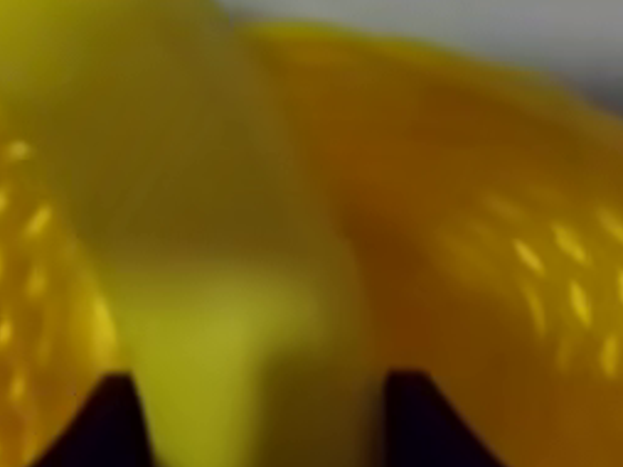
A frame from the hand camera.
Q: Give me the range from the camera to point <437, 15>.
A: The distance between the lens and point <437, 15> is 27.7 cm.
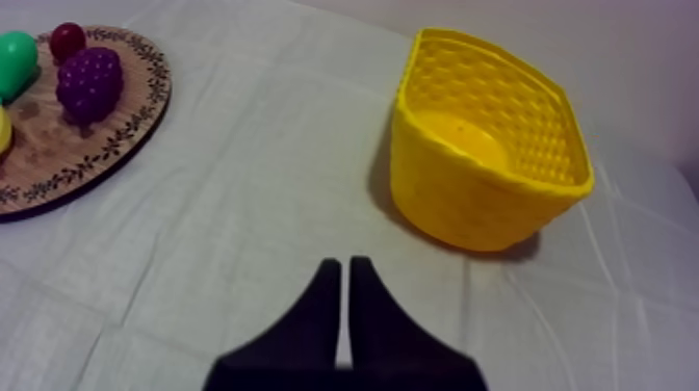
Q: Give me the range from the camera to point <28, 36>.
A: The distance between the lens and point <28, 36> is 30.4 cm.
